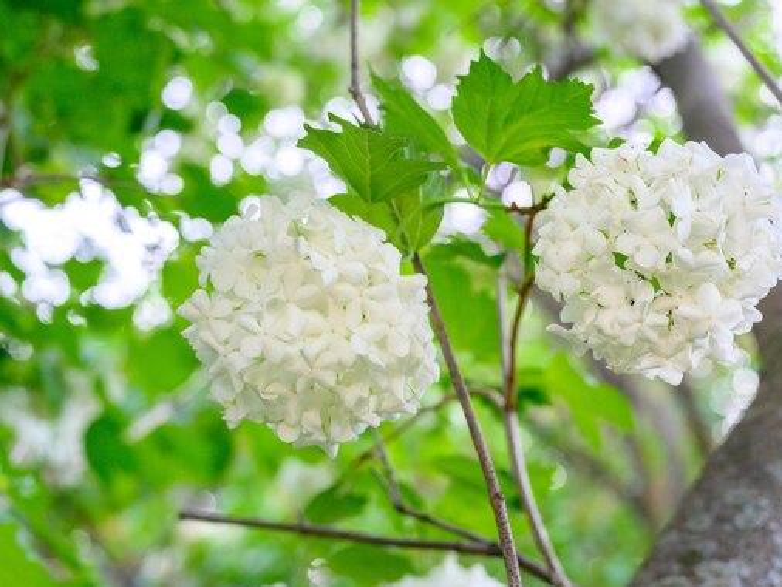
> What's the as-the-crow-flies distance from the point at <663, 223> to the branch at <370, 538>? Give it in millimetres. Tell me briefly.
Estimated: 232 mm.
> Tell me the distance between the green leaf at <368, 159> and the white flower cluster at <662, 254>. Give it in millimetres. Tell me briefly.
Roughly 87 mm.
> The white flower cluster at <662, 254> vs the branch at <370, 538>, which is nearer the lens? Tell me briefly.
It looks like the white flower cluster is nearer.
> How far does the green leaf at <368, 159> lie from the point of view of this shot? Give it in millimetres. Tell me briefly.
Close to 455 mm.
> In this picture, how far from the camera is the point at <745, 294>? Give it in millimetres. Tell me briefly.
The depth is 441 mm.
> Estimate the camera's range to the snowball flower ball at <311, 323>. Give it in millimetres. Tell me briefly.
429 mm from the camera.
